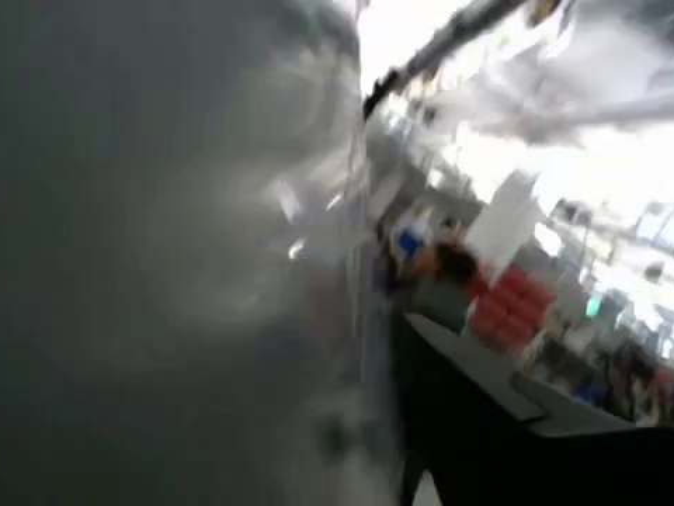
> What is the depth value of the point at (x=569, y=41)? Answer in a sentence.
From where the picture was taken, the point at (x=569, y=41) is about 351.4cm away.
> Has the point at (x=440, y=458) got more than 5.1cm of space between it and the camera? Yes or no?
yes
> I'm checking: the point at (x=431, y=435) further than 16cm from the camera? Yes or no?
no
> Check whether the distance from the camera to the point at (x=421, y=370) exceeds 5cm. Yes or no?
yes
> What's the range from the camera to the point at (x=562, y=34)? Answer in a sentence.
The distance from the camera to the point at (x=562, y=34) comes out to 348.6cm.
> Estimate, in the real 3D scene, the distance from the point at (x=447, y=352) to the point at (x=569, y=41). Answer in a sentence.
The point at (x=569, y=41) lies at a distance from the point at (x=447, y=352) of about 414.7cm.
> What distance is the point at (x=434, y=340) from the camera at? Answer in a sentence.
The point at (x=434, y=340) lies at roughly 8.9cm from the camera.
> What distance separates the point at (x=447, y=352) from the camera? Answer in a sentence.
The camera is separated from the point at (x=447, y=352) by 8.4cm.
